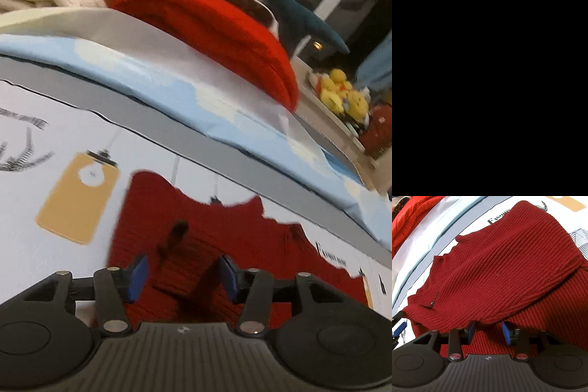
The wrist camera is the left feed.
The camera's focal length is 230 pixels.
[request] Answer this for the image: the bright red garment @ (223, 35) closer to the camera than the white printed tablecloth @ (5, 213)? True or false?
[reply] false
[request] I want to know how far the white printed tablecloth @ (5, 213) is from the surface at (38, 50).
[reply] roughly 379mm
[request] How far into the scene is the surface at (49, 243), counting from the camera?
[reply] roughly 180mm
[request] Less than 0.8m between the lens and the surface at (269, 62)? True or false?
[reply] true
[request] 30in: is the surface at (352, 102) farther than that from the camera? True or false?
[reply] true
